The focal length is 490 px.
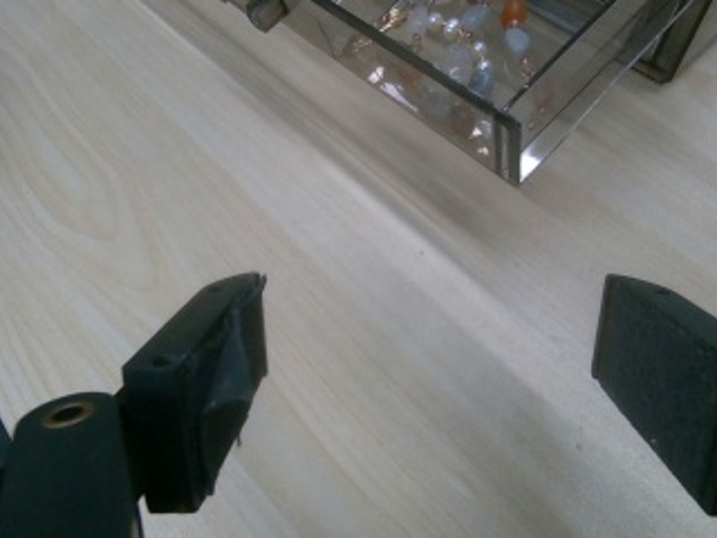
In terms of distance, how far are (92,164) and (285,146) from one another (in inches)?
3.23

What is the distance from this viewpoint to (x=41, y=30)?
0.816ft

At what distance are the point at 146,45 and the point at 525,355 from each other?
0.214 meters

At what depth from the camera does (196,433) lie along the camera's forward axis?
0.227 feet

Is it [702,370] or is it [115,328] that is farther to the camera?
[115,328]

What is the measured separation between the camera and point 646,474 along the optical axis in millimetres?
125

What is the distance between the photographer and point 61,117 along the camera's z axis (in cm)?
22.0

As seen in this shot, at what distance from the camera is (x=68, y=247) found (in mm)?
189

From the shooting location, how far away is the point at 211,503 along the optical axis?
14.2cm

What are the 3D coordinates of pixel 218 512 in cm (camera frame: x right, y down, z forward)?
(-4.0, 7.0, 14.1)

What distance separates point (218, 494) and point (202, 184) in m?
0.110

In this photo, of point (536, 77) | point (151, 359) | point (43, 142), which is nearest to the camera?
point (151, 359)

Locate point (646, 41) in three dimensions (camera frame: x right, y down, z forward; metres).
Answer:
(0.086, -0.068, 0.139)

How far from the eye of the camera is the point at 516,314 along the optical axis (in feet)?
0.484

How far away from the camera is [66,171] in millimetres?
206

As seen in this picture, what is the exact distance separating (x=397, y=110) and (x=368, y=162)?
25mm

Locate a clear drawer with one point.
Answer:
(482,68)

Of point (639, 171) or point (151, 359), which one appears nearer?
point (151, 359)
